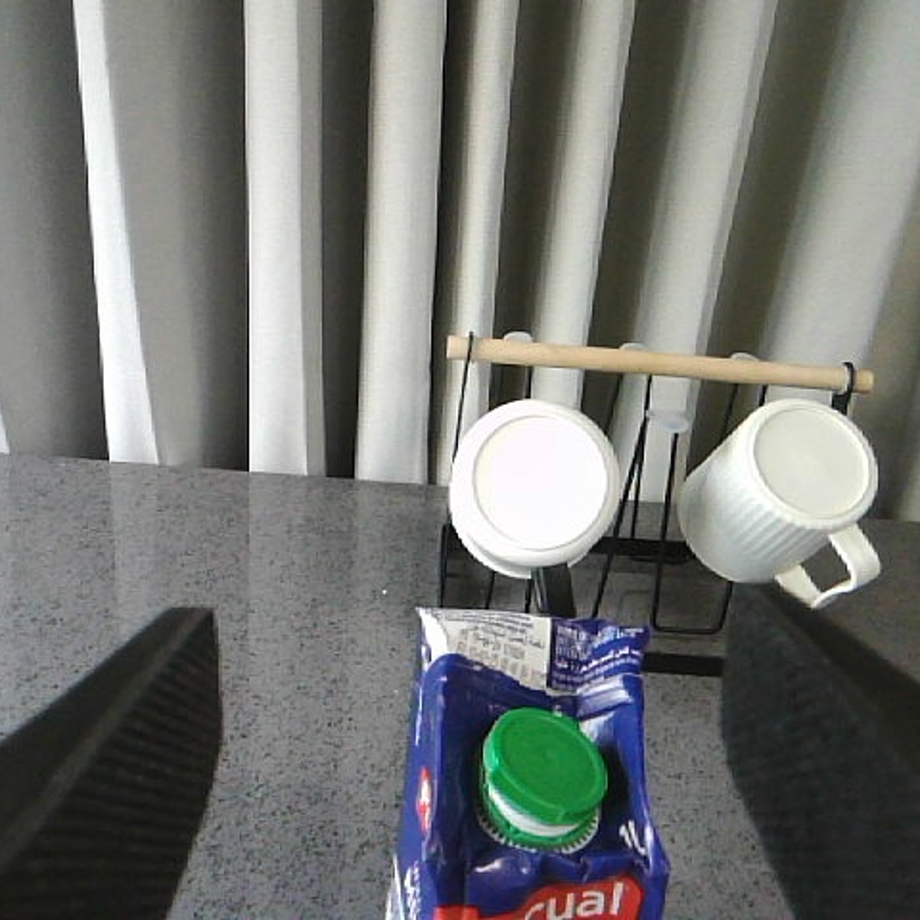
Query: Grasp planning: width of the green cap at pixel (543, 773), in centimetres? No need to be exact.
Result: 3 centimetres.
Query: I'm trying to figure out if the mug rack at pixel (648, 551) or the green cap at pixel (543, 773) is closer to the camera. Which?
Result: The green cap.
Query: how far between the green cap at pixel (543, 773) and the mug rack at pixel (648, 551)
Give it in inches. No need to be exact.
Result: 18 inches.
